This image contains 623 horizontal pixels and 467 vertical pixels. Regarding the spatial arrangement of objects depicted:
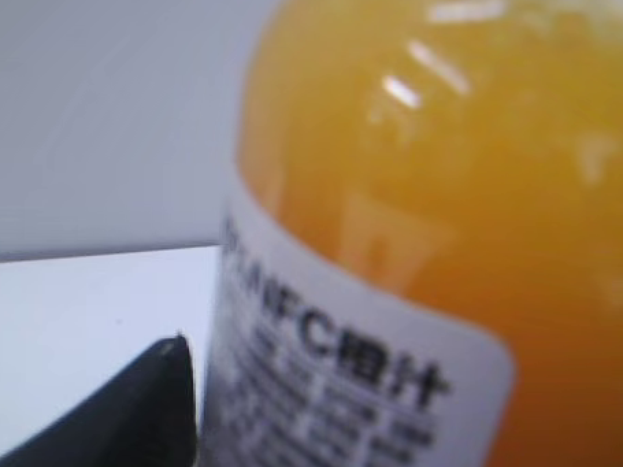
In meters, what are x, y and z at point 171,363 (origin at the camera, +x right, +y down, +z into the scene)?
(-0.022, 0.020, 0.109)

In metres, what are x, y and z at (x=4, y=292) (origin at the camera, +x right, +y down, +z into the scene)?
(-0.099, 0.019, 0.226)

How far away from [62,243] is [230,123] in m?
0.074

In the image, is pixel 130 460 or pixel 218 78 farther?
pixel 218 78

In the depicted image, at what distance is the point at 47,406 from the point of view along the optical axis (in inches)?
7.40

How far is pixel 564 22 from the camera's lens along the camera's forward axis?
273mm

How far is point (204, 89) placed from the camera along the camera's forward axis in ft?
0.782

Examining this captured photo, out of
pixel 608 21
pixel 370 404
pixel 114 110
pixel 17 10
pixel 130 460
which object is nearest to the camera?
pixel 370 404

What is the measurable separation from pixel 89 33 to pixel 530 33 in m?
0.167

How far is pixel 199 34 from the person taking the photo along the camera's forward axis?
0.228 m

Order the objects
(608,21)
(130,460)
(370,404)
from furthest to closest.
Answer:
(608,21), (130,460), (370,404)

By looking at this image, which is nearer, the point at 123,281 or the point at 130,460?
the point at 130,460

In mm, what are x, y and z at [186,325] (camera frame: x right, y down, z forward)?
(-41, 30, 225)

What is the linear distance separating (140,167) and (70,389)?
84 millimetres

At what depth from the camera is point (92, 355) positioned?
0.680 ft

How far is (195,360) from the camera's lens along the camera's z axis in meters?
0.211

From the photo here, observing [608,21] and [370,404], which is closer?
[370,404]

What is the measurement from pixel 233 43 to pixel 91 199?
75 mm

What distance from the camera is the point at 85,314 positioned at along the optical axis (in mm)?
222

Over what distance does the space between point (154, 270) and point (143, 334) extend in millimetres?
36

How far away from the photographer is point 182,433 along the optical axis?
116 millimetres

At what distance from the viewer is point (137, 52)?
22.4 centimetres

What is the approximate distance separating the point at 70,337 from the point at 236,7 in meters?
0.119
